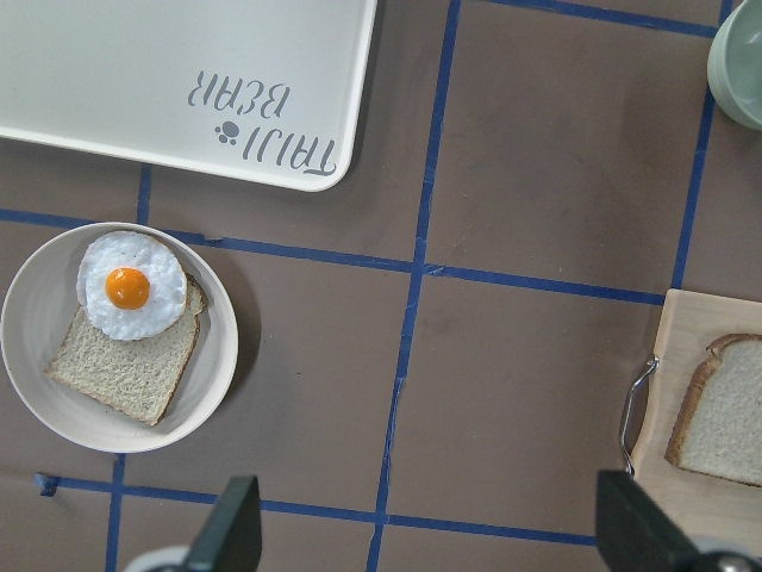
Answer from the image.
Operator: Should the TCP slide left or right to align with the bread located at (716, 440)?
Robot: Right, that's it.
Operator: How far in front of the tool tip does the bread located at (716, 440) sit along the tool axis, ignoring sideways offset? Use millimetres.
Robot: Still 324 millimetres.
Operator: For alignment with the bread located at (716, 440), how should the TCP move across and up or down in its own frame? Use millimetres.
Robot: It's 285 millimetres right and 117 millimetres down.
